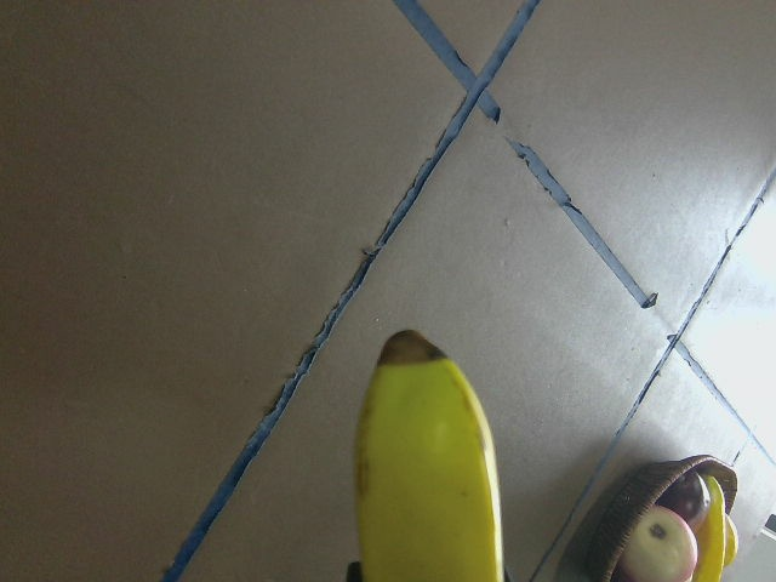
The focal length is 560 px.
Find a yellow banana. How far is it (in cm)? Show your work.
Position in the image: (427, 484)
Endpoints: (357, 460), (494, 454)
Span in pixels = sqrt((494 - 357)^2 + (460 - 454)^2) = 137 px
Real span: about 3.1 cm
Depth = focal length * real span / span in pixels = 560 * 3.1 / 137 = 12.7 cm
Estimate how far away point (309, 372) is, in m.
0.315
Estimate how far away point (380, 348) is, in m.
0.340
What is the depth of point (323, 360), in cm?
31.8
